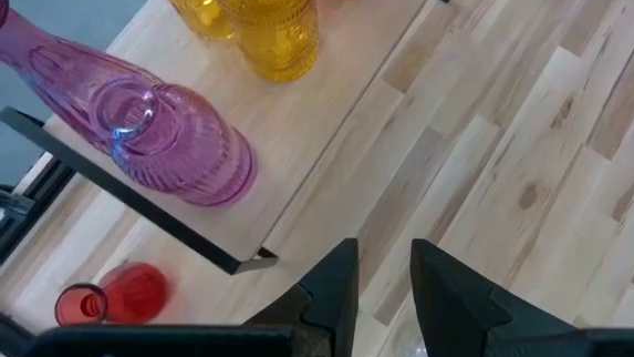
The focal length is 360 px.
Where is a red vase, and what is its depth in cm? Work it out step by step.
Location: (126, 301)
Edge pixels: (60, 295), (168, 292)
Apparent span = √((168 - 60)² + (295 - 292)²) = 108 px
Physical span ≈ 10.1 cm
Distance = focal length · physical span / apparent span = 360 · 10.1 / 108 = 33.7 cm
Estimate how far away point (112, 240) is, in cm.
41.0
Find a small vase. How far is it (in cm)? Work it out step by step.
Location: (180, 151)
Edge pixels: (154, 188), (191, 89)
Apparent span = √((191 - 154)² + (188 - 89)²) = 106 px
Physical span ≈ 5.8 cm
Distance = focal length · physical span / apparent span = 360 · 5.8 / 106 = 19.7 cm
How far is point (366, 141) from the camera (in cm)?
44.2
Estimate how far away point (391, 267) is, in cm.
42.0
